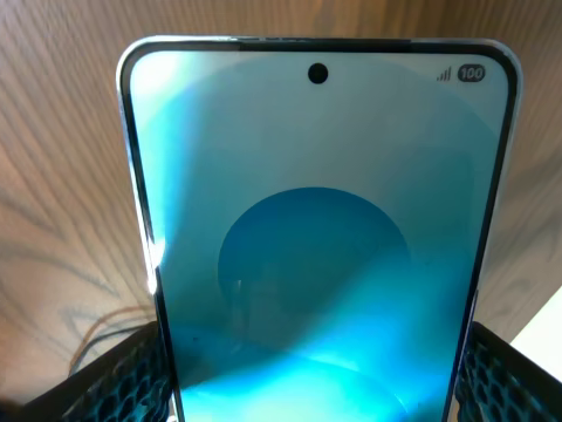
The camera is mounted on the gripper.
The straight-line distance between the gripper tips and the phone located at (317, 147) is 5 centimetres.
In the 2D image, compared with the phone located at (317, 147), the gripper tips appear lower.
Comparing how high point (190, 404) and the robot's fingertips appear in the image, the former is lower.
